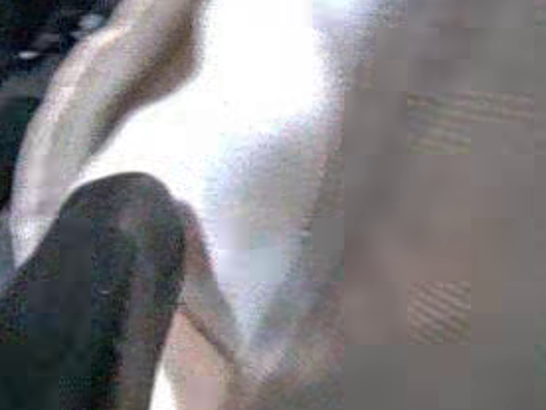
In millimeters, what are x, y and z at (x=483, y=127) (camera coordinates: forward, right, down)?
(72, 19, -7)

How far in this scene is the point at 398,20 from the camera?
78mm

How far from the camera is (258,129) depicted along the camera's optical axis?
10.1 cm

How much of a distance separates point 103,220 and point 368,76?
0.031m

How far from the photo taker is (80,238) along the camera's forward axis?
0.263 ft

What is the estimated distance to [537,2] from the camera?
65mm

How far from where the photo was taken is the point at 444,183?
7.7 cm

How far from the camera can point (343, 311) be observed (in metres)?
0.090

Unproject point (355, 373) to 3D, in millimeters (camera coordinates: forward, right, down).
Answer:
(88, 9, 18)

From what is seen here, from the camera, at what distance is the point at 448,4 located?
7.3 centimetres

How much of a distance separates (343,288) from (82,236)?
29mm

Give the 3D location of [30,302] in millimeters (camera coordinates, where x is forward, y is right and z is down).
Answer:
(72, -22, 9)

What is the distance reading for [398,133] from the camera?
0.268ft

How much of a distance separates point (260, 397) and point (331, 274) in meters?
0.021

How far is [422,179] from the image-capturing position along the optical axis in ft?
0.261

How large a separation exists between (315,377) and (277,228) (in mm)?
18
